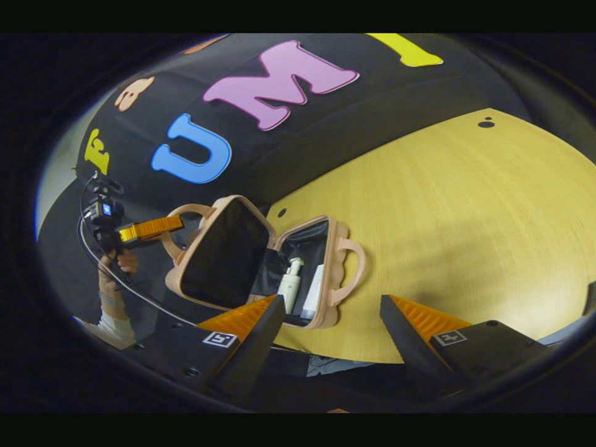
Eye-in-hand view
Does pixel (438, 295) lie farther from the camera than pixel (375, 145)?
no
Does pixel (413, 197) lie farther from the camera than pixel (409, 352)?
yes
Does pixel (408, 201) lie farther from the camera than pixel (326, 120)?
no
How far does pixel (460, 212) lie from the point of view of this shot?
approximately 9.5 in
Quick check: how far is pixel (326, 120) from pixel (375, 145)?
approximately 8.1 in
